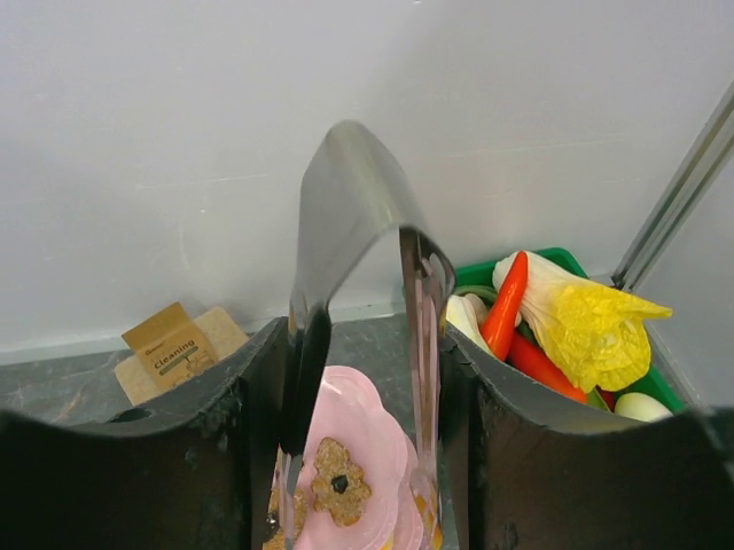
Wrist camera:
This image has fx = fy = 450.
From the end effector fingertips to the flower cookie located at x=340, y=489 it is 19.7 centimetres.
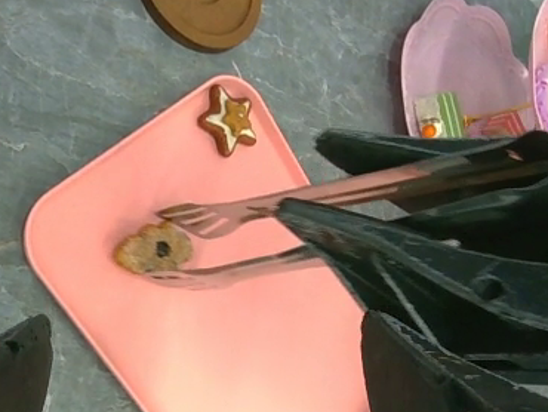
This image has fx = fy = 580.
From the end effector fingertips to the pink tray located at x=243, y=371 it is 28.7 centimetres.
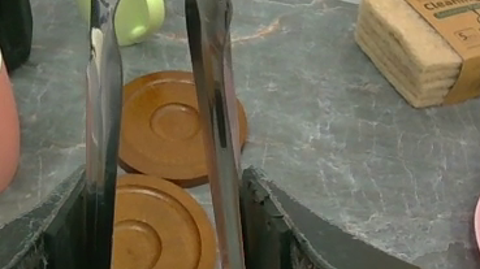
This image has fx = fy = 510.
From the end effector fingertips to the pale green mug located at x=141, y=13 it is 29.5 centimetres.
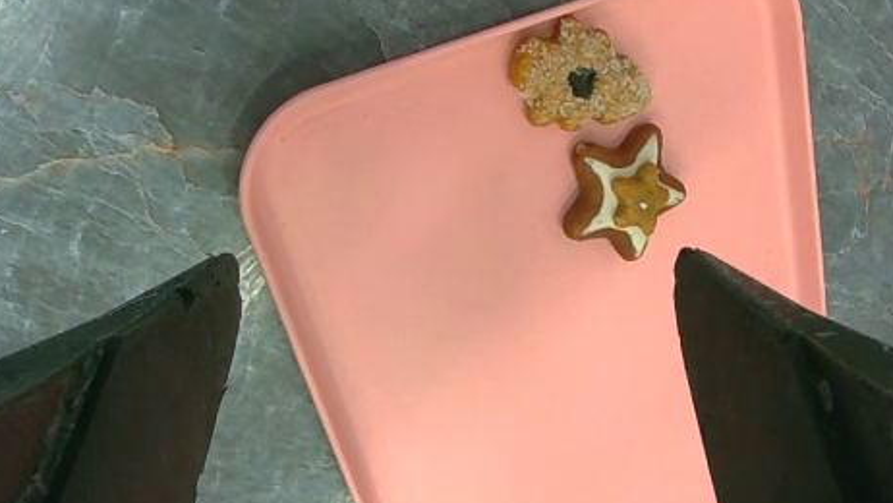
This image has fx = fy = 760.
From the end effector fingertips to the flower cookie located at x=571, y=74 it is 13.0 centimetres.
